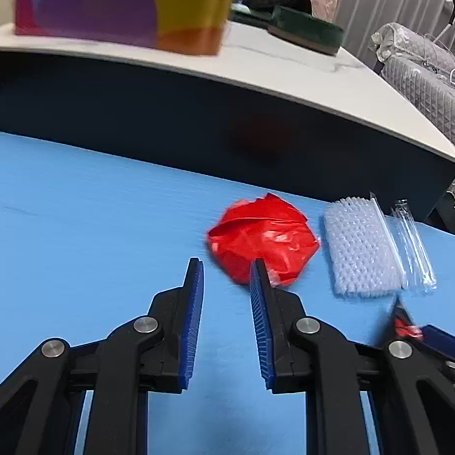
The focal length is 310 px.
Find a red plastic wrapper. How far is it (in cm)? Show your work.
Location: (265, 228)
Edges: (225, 211), (299, 273)
Size in the image = √((299 - 225)² + (273 - 211)²) = 97 px
Actual size ≈ 7.1 cm
Depth = focal length × actual size / size in the image = 310 × 7.1 / 97 = 22.7 cm
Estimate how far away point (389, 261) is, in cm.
22.6
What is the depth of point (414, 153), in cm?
25.9
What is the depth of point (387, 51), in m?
1.338
